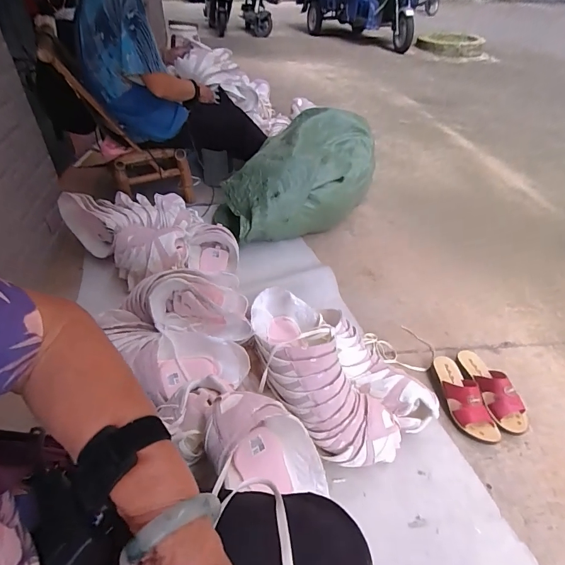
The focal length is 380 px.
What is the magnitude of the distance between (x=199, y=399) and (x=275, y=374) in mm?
185

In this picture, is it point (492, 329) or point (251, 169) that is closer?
point (492, 329)

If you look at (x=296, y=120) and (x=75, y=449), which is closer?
(x=75, y=449)

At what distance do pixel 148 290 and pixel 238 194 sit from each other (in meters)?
0.607

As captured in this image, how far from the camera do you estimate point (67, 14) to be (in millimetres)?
2117

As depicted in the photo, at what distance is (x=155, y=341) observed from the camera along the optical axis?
0.744 metres

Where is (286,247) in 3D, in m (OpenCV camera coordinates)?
(0.013, -0.131, 1.394)

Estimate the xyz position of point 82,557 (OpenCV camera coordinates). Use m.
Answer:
(-0.129, 0.177, 0.239)

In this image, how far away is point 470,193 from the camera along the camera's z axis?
175.7 cm

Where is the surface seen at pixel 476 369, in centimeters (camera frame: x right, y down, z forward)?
(50.7, 22.7, 99.9)

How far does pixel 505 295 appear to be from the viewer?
1.268m

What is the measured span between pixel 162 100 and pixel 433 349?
1.139m

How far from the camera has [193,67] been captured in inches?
53.85

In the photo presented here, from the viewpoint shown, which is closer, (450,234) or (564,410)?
(564,410)

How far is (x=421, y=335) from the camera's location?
110.5 cm

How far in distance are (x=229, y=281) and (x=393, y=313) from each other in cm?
54.8

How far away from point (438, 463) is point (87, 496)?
2.558 ft

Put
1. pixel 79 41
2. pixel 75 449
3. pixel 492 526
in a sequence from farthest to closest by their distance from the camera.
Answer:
1. pixel 79 41
2. pixel 492 526
3. pixel 75 449

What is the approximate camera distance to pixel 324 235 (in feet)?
4.871

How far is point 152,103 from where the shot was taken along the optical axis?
3.967 feet

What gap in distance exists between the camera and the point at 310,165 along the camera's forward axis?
1.283 m

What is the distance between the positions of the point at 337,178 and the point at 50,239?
958 mm

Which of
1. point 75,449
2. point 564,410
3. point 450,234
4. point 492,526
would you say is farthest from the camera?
point 450,234
